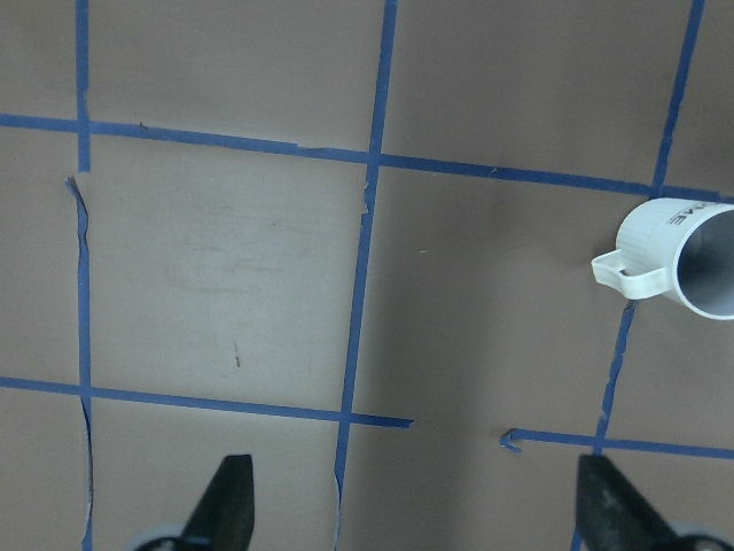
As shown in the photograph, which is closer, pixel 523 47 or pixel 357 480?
pixel 523 47

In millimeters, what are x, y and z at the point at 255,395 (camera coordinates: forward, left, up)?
(495, 107, -110)

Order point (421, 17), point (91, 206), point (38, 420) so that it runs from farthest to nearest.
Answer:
point (38, 420) > point (91, 206) > point (421, 17)

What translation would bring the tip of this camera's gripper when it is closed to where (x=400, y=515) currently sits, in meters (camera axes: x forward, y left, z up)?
(0.363, -0.018, -0.177)

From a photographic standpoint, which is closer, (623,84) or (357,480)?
(623,84)

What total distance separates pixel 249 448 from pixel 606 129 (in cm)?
42.8

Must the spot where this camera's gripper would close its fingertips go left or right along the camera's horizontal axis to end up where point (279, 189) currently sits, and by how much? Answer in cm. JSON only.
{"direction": "left", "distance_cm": 9.0}

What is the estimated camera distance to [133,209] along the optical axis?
1.499 ft

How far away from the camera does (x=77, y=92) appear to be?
17.14 inches

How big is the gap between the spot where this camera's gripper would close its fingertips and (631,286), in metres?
0.295

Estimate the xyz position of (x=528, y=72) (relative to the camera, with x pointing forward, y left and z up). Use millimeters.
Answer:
(433, -129, 167)

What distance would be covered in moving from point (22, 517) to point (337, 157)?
1.539 feet

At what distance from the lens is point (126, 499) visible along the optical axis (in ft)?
1.705

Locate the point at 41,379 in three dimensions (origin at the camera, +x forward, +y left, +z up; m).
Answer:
(0.491, 0.304, -0.094)

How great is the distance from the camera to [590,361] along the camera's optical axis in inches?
19.22

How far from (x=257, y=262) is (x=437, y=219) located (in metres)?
0.162

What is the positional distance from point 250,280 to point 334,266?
75mm

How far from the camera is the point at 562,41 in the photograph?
1.403 feet

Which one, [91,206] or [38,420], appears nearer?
[91,206]

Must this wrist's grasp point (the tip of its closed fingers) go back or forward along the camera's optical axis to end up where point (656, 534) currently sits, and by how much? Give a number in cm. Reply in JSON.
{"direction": "back", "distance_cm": 5.0}

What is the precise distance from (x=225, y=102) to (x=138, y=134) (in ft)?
0.258

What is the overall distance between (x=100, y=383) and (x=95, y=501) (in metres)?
0.125

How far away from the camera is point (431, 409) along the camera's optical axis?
1.635 feet

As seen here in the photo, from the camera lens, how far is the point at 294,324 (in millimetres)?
480

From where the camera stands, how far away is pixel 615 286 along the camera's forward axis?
0.410m

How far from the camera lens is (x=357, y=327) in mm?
481

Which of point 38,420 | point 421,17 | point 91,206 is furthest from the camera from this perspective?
point 38,420
